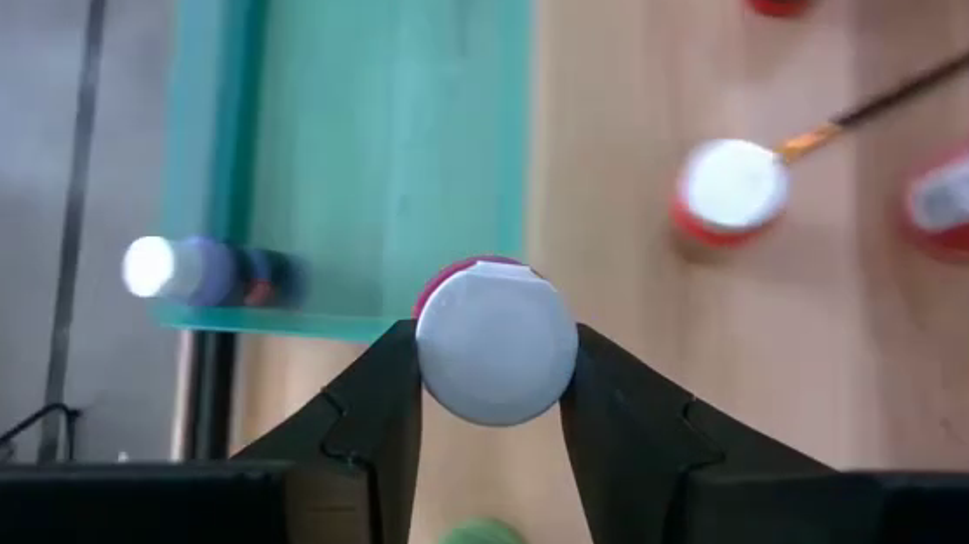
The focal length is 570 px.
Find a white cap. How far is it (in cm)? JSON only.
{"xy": [498, 329], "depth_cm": 8.8}
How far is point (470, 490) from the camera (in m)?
0.28
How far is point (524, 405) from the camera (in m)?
0.09
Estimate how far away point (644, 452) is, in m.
0.07
